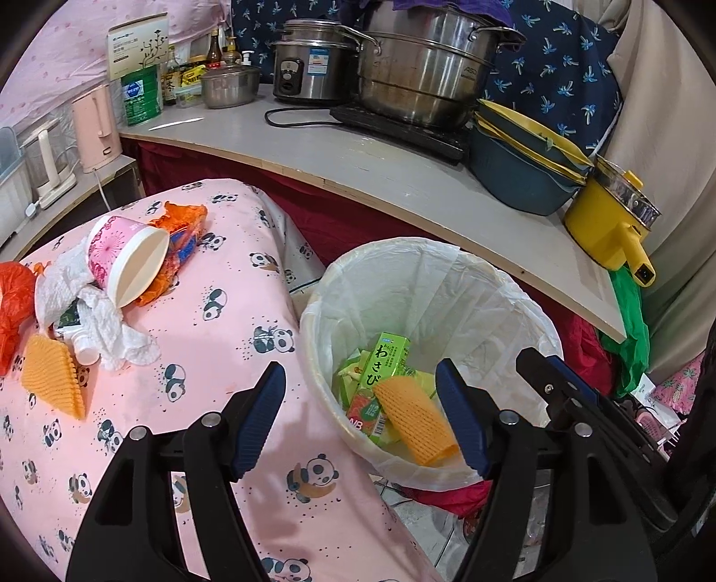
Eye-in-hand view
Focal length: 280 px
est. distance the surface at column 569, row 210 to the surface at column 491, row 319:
13in
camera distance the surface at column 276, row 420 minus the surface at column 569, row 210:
-9in
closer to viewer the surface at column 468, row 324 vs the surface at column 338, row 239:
the surface at column 468, row 324
